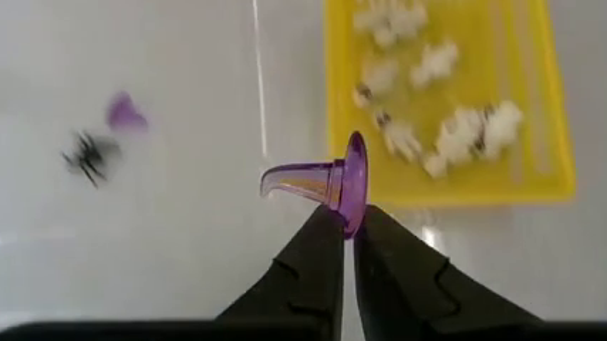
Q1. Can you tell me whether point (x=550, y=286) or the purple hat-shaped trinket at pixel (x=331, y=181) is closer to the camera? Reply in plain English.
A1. The purple hat-shaped trinket at pixel (x=331, y=181) is the nearer one.

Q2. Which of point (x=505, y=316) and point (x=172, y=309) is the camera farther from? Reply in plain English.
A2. Point (x=172, y=309) is farther.

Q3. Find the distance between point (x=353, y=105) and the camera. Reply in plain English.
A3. 26.8 cm.

